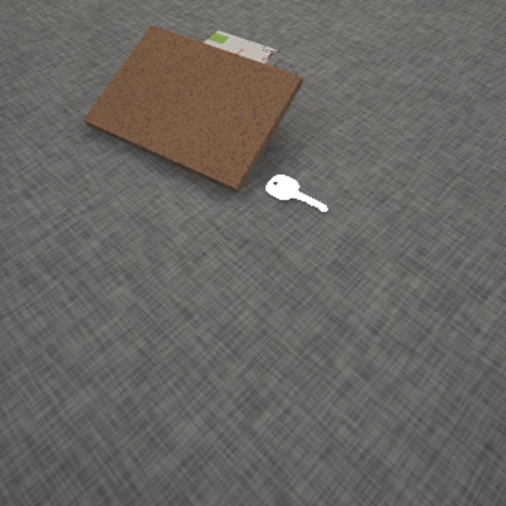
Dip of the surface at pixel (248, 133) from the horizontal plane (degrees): 20
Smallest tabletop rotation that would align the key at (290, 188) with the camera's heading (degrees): 54
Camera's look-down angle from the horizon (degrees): 56
